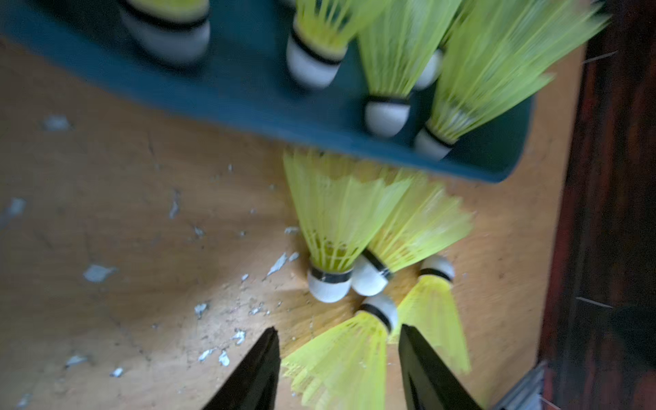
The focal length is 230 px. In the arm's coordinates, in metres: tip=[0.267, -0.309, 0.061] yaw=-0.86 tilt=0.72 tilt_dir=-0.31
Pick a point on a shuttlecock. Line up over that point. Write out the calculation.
Shuttlecock: pixel (336, 368)
Spot straight below the gripper: (283, 290)
Error right in the image ≈ 0.022 m
Error up in the image ≈ -0.042 m
Image right, in the arm's axes = (cos(yaw), sin(yaw)) = (cos(-0.86), sin(-0.86)) = (0.652, -0.758)
Image up, in the arm's axes = (-sin(yaw), cos(yaw)) = (0.758, 0.652)
Move = error right * image right + error up * image up = 0.022 * (0.652, -0.758) + (-0.042) * (0.758, 0.652) = (-0.017, -0.044) m
Goal = tip + move = (0.267, -0.309) + (-0.017, -0.044) = (0.250, -0.353) m
Length of the move = sqrt((-0.017)^2 + (-0.044)^2) = 0.047 m
Lined up to begin with (within 0.02 m)? 0.047 >= 0.02, so no
